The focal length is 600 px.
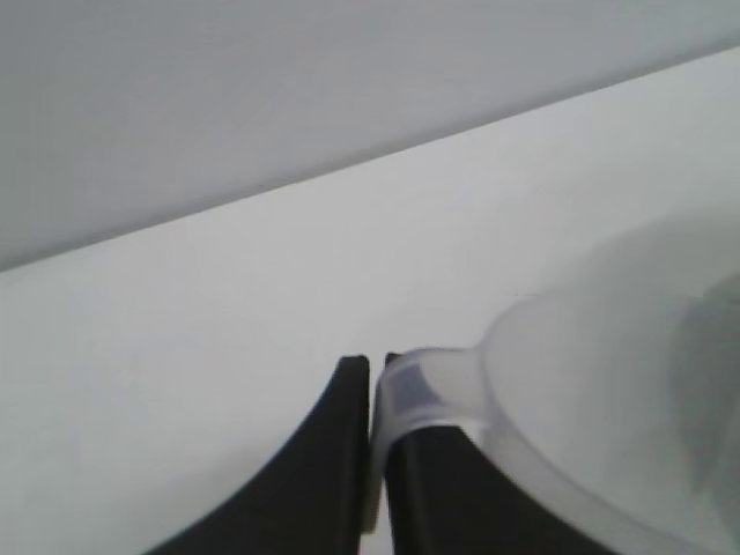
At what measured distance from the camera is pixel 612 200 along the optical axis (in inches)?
14.22

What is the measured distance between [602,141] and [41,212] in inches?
14.12

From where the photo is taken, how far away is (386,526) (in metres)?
0.213

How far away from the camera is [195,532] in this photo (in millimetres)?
64

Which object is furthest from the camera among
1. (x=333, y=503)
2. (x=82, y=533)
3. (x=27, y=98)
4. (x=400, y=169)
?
(x=400, y=169)

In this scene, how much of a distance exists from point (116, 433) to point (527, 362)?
0.179 metres

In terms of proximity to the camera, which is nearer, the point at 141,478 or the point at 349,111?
the point at 141,478

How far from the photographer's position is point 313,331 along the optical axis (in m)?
0.292

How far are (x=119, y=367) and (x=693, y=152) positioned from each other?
37.0 centimetres

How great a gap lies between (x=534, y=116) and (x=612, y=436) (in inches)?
11.16

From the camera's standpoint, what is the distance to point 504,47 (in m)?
0.418

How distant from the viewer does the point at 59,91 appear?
1.019 ft

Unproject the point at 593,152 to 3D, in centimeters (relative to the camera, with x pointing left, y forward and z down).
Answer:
(-14.7, 40.7, -7.4)

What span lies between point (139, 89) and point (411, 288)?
184 mm

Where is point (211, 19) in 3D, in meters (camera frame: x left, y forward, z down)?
(0.090, 0.326, -0.132)

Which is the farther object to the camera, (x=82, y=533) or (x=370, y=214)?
(x=370, y=214)

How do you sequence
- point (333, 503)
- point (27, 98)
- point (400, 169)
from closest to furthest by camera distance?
point (333, 503)
point (27, 98)
point (400, 169)

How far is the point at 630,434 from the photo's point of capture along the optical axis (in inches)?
9.19

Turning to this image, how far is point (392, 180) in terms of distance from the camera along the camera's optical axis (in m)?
0.398

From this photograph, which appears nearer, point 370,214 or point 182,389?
point 182,389

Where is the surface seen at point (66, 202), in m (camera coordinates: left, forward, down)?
(0.177, 0.342, -0.034)

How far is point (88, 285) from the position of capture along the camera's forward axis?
33.2 cm

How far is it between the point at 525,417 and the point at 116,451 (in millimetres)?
167
